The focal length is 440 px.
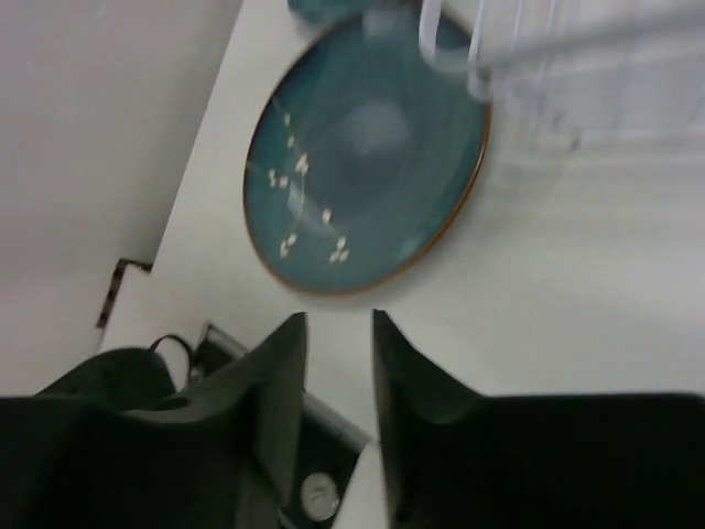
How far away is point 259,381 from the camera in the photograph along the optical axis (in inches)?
3.44

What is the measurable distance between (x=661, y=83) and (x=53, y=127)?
1.662 feet

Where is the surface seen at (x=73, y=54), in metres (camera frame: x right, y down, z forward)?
(-0.277, -0.210, 0.423)

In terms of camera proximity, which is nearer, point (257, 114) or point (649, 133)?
point (649, 133)

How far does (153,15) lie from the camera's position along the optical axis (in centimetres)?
46.0

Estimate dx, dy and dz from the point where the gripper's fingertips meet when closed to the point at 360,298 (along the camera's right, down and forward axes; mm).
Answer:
(10, 2, 161)

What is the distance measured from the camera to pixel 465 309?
0.847ft

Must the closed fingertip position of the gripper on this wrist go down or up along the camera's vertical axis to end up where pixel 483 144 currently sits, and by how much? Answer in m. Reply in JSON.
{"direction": "up", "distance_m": 0.089}

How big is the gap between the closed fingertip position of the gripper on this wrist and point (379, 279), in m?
0.130

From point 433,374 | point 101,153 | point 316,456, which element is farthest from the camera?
point 101,153

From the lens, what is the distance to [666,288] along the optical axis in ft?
0.655

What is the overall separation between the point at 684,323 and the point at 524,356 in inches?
2.86

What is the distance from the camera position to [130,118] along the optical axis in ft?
1.566

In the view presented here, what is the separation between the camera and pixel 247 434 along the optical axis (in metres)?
0.067

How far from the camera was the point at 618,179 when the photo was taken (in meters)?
0.221

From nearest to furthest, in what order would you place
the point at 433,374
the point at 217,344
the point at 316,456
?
the point at 433,374
the point at 316,456
the point at 217,344

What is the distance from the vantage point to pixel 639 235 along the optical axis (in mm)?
211

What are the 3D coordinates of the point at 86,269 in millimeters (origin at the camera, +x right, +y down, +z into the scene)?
(-311, 2, 500)

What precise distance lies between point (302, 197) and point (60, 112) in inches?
11.17

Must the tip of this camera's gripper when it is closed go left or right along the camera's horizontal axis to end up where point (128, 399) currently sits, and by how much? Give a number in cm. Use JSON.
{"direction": "left", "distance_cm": 11.8}

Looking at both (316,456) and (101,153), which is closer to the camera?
(316,456)

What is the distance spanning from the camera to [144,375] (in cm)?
24.9

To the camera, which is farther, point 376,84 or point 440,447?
point 376,84

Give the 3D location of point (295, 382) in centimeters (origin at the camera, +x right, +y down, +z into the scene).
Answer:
(-1.5, 3.0, 11.4)

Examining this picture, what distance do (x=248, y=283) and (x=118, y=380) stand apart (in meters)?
0.158

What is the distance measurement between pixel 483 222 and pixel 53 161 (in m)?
0.433

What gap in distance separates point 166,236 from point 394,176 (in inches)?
12.42
